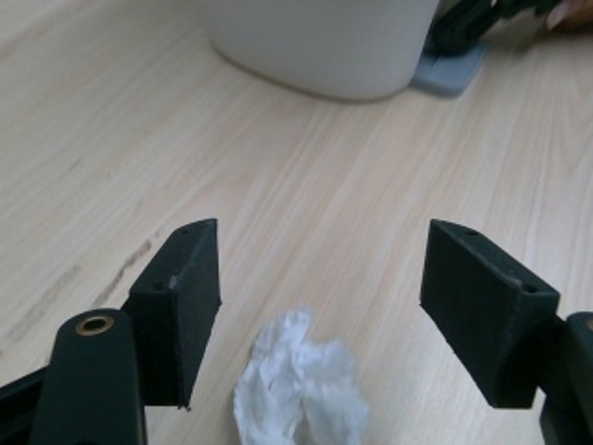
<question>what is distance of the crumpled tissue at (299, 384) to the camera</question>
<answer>0.152 metres or so.</answer>
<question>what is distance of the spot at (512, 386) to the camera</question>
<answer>0.075 metres or so.</answer>
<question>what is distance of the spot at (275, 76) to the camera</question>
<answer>0.286 metres or so.</answer>
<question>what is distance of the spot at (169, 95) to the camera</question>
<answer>0.288 metres or so.</answer>
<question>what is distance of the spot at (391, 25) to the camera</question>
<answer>0.232 metres or so.</answer>
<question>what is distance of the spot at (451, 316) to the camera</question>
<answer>0.091 metres or so.</answer>
